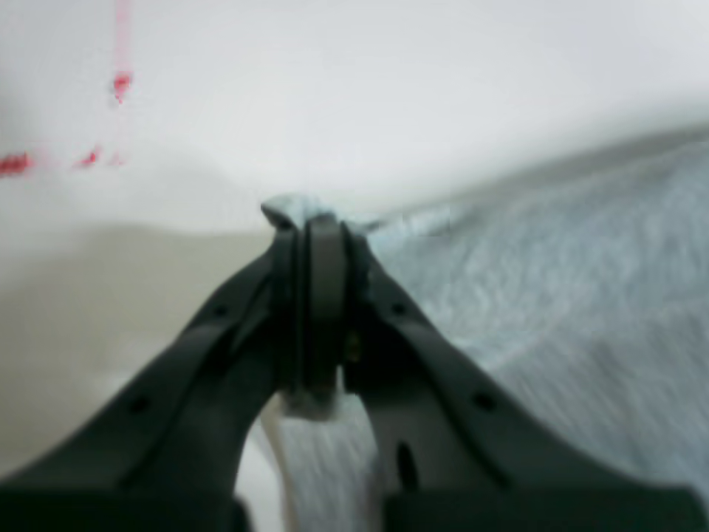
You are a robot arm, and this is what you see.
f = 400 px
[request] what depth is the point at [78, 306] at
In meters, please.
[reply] 0.172 meters
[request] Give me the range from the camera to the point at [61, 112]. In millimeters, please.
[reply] 185 millimeters
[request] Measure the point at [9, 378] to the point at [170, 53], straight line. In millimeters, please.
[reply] 171 millimeters
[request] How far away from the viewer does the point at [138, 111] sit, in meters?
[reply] 0.182 meters
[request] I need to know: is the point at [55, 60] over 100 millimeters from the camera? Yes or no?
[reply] yes
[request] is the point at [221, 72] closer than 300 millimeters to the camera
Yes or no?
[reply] yes
